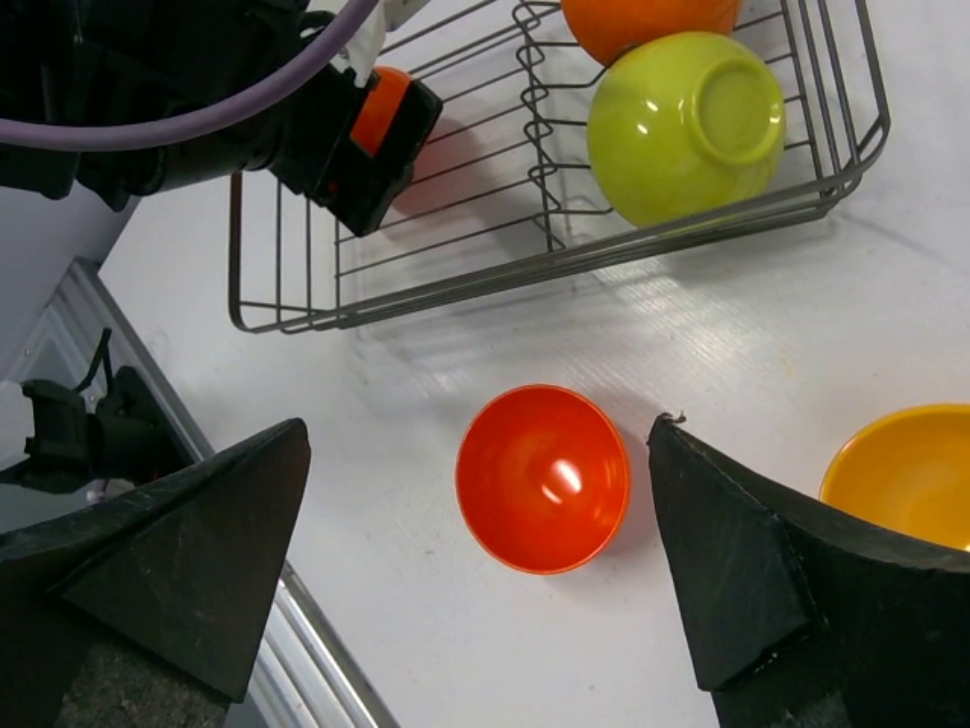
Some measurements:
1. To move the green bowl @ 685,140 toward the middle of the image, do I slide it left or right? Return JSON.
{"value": "left"}
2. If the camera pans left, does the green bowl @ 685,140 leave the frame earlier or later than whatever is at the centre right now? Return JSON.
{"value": "earlier"}
